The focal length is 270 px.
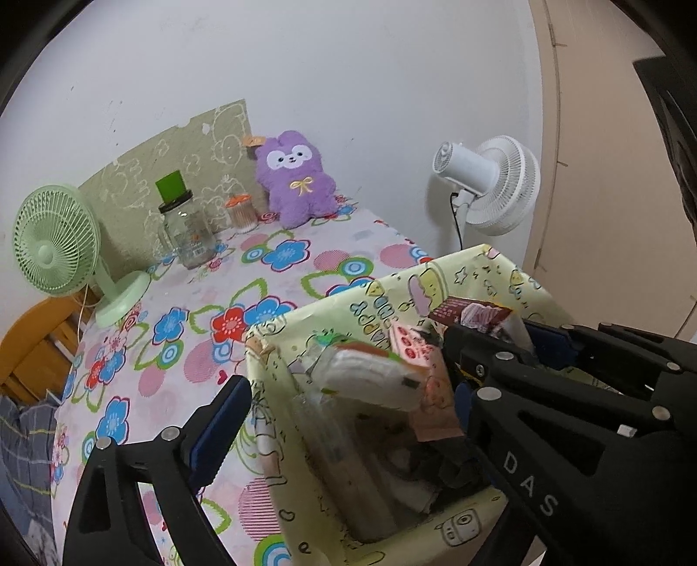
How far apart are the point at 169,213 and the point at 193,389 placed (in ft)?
1.049

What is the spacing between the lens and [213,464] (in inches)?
2.65

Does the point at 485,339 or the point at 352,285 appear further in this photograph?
the point at 352,285

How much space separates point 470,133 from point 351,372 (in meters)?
0.864

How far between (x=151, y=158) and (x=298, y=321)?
1.821 ft

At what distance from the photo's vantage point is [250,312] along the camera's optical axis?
12.86 inches

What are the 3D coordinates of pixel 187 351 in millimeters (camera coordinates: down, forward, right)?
(60, 292, -209)

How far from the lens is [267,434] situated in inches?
4.32

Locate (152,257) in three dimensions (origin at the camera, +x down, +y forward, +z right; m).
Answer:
(-0.113, 0.512, -0.482)

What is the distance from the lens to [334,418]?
15.1 centimetres

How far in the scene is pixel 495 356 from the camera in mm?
84

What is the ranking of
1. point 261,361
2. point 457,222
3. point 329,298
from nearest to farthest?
point 261,361
point 329,298
point 457,222

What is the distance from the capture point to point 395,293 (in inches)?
7.11

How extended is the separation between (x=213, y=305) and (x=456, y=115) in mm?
795

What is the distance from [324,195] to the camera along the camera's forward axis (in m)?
0.475

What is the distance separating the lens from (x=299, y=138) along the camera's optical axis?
0.479m

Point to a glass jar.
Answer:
[185, 230]

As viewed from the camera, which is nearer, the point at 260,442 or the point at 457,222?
the point at 260,442
